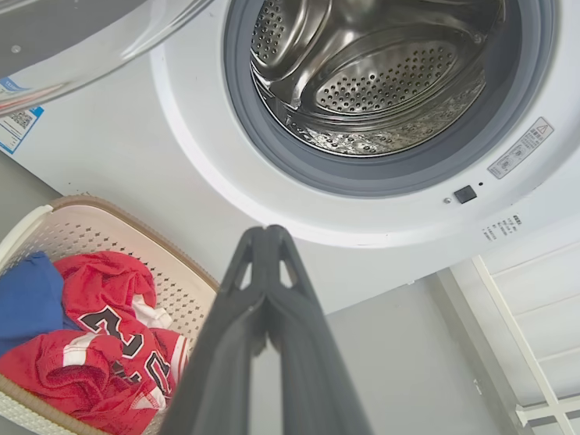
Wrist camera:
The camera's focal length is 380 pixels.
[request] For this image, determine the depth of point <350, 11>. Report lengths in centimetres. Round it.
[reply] That's 71 centimetres.
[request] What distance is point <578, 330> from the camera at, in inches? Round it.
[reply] Roughly 63 inches from the viewpoint.
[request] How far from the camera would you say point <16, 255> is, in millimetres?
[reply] 419 millimetres.
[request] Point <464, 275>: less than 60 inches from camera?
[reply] no
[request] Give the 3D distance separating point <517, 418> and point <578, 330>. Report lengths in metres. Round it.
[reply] 0.48 metres
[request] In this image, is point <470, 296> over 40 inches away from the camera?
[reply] yes
